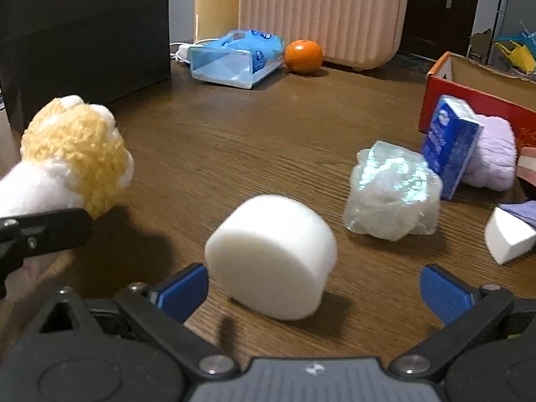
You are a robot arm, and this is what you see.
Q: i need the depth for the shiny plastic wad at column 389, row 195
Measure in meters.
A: 0.194 meters
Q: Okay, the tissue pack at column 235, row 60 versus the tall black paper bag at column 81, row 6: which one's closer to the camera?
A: the tall black paper bag
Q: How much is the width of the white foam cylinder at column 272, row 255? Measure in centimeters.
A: 5.4 centimeters
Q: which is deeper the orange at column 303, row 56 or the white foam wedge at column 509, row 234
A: the orange
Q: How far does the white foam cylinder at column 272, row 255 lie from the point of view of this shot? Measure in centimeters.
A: 13.8 centimeters
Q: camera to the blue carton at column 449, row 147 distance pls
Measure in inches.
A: 9.6 inches
